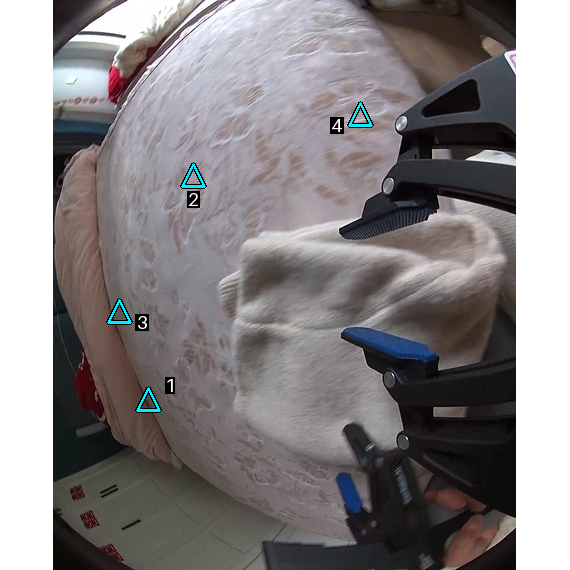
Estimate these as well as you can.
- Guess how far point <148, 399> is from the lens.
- Looking through the camera, point <148, 399> is about 70.2 centimeters away.
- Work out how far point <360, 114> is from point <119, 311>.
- A straight line from point <360, 114> to point <119, 311> would be 96.0 centimeters long.
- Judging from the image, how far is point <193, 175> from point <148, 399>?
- The segment joining point <193, 175> and point <148, 399> has a length of 90.8 centimeters.
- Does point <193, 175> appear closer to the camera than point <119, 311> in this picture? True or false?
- true
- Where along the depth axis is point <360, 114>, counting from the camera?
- The estimated depth of point <360, 114> from the camera is 19.7 centimeters.
